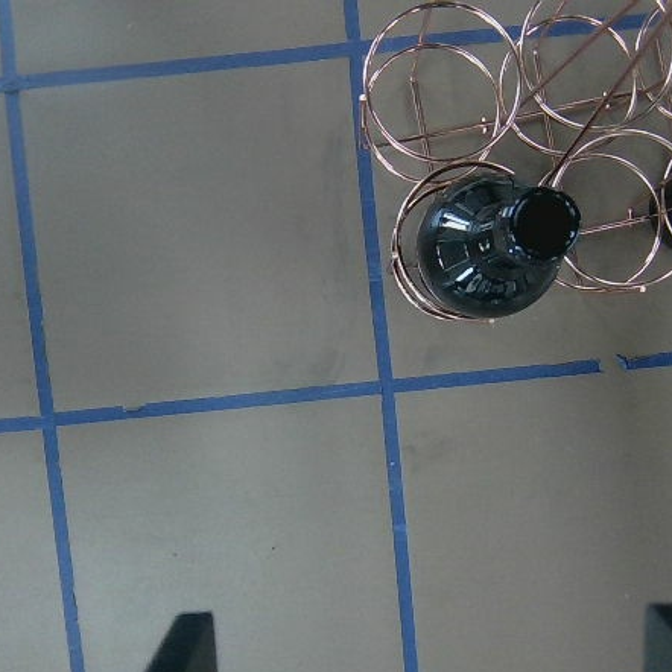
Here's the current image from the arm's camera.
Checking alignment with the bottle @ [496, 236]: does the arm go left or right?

right

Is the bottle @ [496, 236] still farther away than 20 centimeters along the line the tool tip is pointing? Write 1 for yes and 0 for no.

0

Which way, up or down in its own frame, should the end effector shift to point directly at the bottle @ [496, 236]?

up

